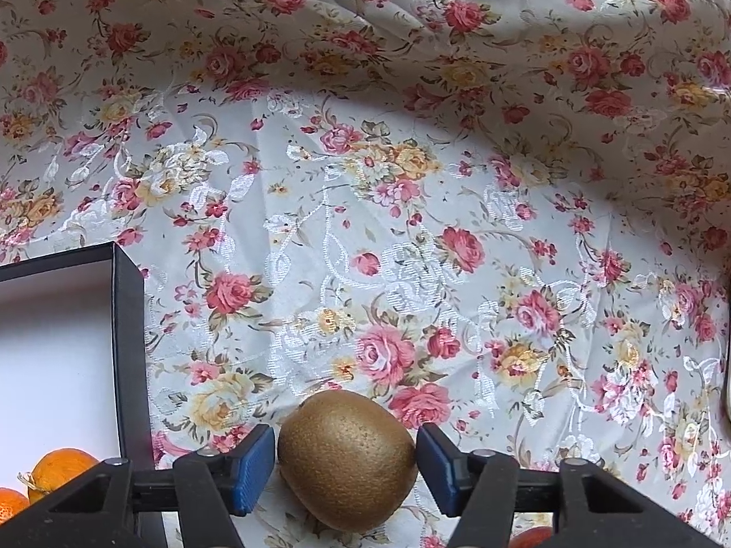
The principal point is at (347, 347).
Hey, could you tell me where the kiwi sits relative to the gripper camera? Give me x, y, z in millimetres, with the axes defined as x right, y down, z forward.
(-1, 39, 135)
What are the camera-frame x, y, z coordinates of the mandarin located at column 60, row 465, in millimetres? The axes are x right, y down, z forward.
(-115, 52, 135)
